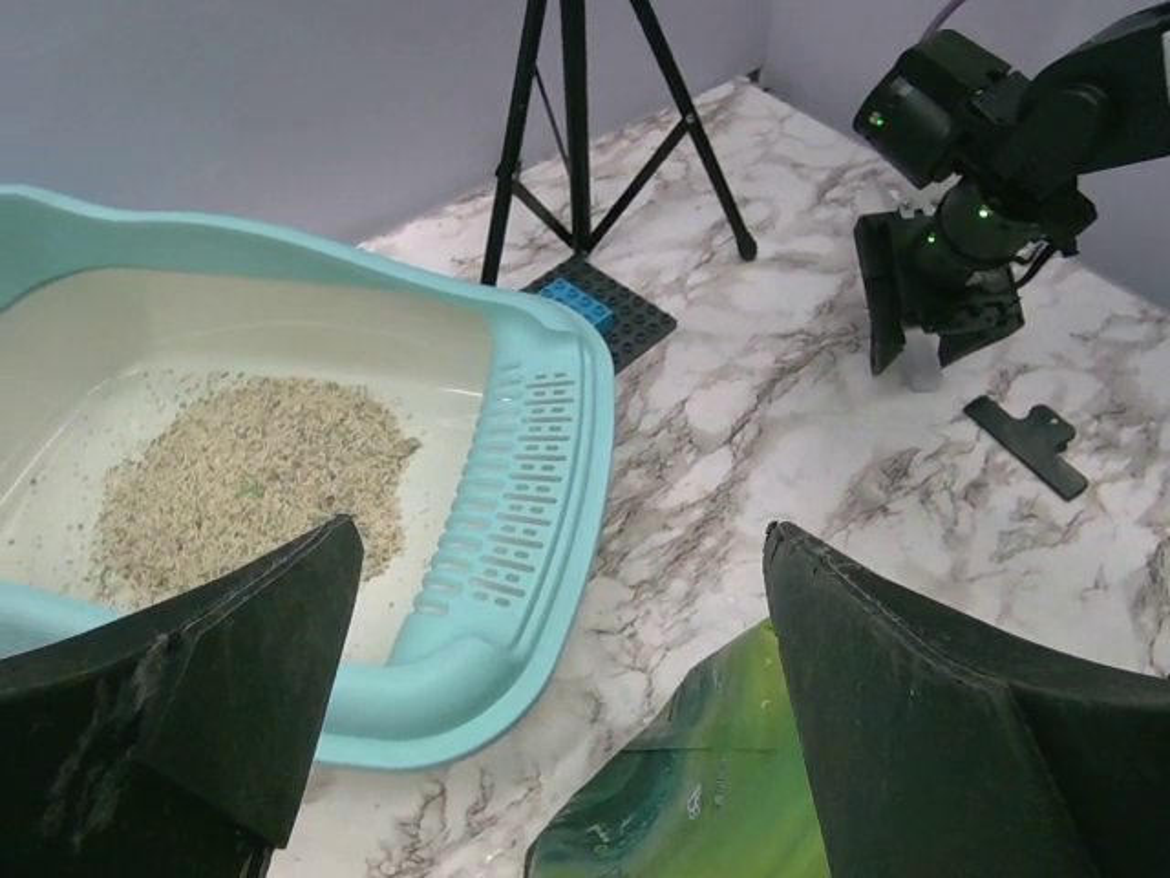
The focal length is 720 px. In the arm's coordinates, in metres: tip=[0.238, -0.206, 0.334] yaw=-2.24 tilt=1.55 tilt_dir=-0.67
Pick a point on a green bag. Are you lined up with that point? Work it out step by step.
Green bag: at (704, 800)
Going straight down, the gripper lands at: (582, 800)
Error right in the image: about 0.043 m
Error up in the image: about -0.024 m
Image right, in the arm's axes = (cos(yaw), sin(yaw)) = (cos(-2.24), sin(-2.24)) = (-0.620, -0.784)
Image up, in the arm's axes = (-sin(yaw), cos(yaw)) = (0.784, -0.620)
Move = error right * image right + error up * image up = 0.043 * (-0.620, -0.784) + (-0.024) * (0.784, -0.620) = (-0.045, -0.019) m
Goal = tip + move = (0.238, -0.206) + (-0.045, -0.019) = (0.193, -0.225) m
Distance to move = sqrt((-0.045)^2 + (-0.019)^2) = 0.049 m
Lined up (within 0.02 m)? 0.049 >= 0.02, so no
